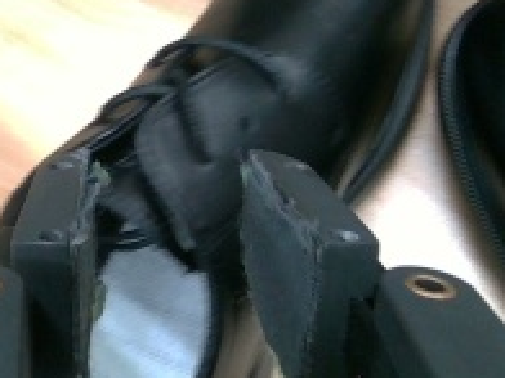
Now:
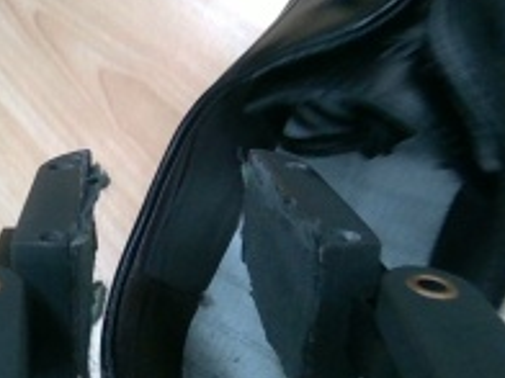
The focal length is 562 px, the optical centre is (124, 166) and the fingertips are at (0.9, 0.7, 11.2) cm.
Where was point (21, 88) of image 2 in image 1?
out of view
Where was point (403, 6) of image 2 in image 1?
[132, 125]
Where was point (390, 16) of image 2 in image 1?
[121, 133]
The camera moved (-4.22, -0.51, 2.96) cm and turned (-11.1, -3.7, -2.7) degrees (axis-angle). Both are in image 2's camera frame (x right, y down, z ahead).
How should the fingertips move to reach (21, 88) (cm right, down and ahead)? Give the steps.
Match in image 1: out of view, so can't triangulate
Estimated depth ≈ 29.0 cm
Right of the camera = (x - centre x) × depth / focal length = (21 - 124) × 29.0 / 562 = -5.3 cm
Down from the camera = (y - centre y) × depth / focal length = (88 - 166) × 29.0 / 562 = -4.0 cm
Offset = (right, down, depth) - fingertips = (-5.3, -4.0, 29.0) - (0.9, 0.7, 11.2) = (-6.2, -4.7, 17.8) cm
Between the fingers? no
